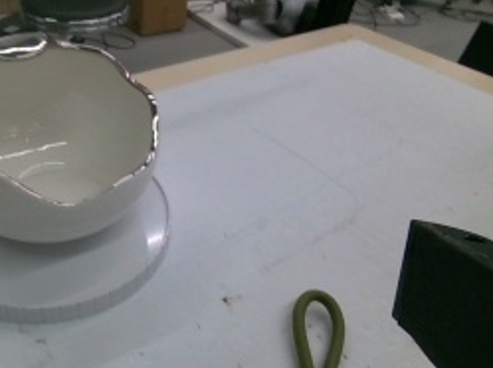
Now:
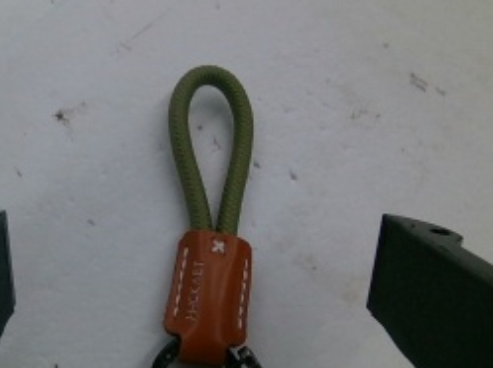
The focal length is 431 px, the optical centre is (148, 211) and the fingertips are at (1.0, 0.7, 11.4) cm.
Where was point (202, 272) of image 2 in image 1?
out of view
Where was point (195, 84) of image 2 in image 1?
[309, 298]
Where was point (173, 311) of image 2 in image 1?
out of view
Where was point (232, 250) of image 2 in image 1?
out of view
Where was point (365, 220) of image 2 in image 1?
out of view
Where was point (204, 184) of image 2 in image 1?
[312, 358]
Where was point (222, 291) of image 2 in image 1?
out of view
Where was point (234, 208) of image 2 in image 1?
out of view
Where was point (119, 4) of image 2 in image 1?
[264, 244]
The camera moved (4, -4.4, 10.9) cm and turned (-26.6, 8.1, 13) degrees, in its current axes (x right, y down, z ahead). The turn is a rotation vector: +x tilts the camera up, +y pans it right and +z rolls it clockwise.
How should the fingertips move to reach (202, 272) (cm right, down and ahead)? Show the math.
In image 1: out of view, so can't triangulate
Estimated depth ~ 12.9 cm
Right of the camera = (x - centre x) * depth / focal length = (202 - 148) * 12.9 / 431 = 1.6 cm
Down from the camera = (y - centre y) * depth / focal length = (272 - 211) * 12.9 / 431 = 1.8 cm
From the fingertips = (right, down, depth) - fingertips = (1.6, 1.8, 12.9) - (1.0, 0.7, 11.4) = (0.6, 1.1, 1.5) cm
Between the fingers? maybe
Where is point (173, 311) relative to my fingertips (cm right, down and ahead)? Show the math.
In image 1: out of view, so can't triangulate
Estimated depth ~ 12.7 cm
Right of the camera = (x - centre x) * depth / focal length = (173 - 148) * 12.7 / 431 = 0.7 cm
Down from the camera = (y - centre y) * depth / focal length = (311 - 211) * 12.7 / 431 = 2.9 cm
From the fingertips = (right, down, depth) - fingertips = (0.7, 2.9, 12.7) - (1.0, 0.7, 11.4) = (-0.3, 2.2, 1.3) cm
Between the fingers? no
